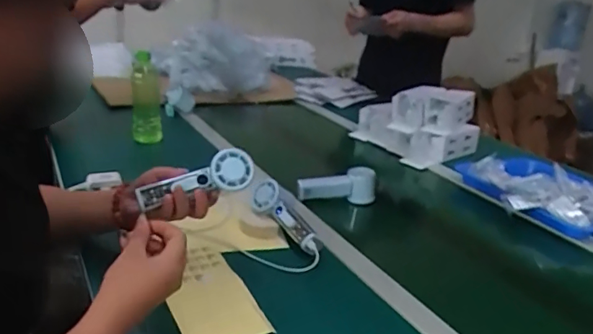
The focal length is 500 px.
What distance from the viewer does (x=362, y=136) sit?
1406 mm

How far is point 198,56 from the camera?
67.09 inches

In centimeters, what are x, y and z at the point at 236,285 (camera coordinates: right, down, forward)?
(-8.4, 16.6, 69.3)

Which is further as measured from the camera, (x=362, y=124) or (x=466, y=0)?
(x=466, y=0)

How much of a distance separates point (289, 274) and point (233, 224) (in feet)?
0.531

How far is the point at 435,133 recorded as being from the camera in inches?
48.78

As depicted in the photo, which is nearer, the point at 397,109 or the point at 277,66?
the point at 397,109

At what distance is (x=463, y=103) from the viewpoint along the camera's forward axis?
1299 millimetres

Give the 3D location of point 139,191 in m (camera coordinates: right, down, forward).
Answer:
(-0.203, 0.031, 0.641)

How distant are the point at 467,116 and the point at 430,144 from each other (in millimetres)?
181

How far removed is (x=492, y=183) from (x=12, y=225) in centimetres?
85.7

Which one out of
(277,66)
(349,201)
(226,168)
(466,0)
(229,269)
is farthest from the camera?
(277,66)

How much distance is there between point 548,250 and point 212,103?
115.7 centimetres

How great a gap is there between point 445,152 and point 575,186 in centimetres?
30.8

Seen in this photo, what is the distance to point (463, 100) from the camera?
4.264 feet

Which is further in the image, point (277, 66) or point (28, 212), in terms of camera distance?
point (277, 66)

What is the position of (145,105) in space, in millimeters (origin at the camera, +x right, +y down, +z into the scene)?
(-461, -188, 1520)

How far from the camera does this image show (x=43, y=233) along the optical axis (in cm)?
77.2

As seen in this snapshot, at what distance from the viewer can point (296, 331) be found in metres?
0.669

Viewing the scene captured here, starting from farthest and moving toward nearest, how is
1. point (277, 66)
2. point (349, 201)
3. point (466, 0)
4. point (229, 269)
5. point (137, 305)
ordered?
point (277, 66) > point (466, 0) > point (349, 201) > point (229, 269) > point (137, 305)

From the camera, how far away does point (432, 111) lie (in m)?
1.269

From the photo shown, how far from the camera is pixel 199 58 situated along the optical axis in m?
1.705

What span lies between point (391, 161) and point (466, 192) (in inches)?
10.72
